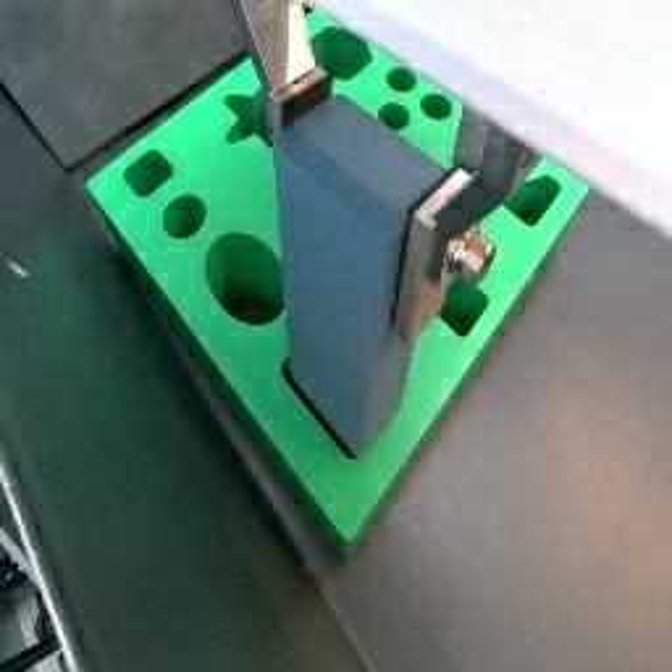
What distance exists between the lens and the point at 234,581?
0.145m

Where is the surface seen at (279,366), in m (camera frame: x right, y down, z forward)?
(-0.025, 0.010, 0.210)

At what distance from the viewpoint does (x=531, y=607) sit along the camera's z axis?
213 mm

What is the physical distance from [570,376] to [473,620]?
0.132 m

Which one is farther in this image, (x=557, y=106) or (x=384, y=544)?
(x=384, y=544)

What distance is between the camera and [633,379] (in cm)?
26.2

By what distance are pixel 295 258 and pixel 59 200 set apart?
7.76 inches

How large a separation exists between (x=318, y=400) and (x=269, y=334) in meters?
0.041

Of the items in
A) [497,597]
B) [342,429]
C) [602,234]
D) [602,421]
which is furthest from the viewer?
[602,234]

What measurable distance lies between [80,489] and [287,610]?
96 mm

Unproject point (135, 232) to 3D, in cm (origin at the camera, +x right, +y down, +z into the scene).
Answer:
(-11.5, -4.8, 24.3)

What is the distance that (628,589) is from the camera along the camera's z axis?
0.707 ft

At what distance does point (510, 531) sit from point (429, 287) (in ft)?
0.510

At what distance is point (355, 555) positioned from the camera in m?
0.223

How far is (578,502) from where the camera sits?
233 mm

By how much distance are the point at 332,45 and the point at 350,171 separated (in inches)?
9.66

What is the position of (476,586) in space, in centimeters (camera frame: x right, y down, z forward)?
(7.9, 9.9, 21.6)

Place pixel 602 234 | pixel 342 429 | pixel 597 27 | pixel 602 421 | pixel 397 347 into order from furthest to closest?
pixel 602 234 > pixel 602 421 > pixel 342 429 > pixel 397 347 > pixel 597 27

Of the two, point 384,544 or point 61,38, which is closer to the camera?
point 384,544

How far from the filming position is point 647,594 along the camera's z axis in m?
0.215

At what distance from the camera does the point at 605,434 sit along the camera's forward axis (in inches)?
9.76

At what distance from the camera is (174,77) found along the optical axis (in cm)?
35.7

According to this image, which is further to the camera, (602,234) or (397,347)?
(602,234)
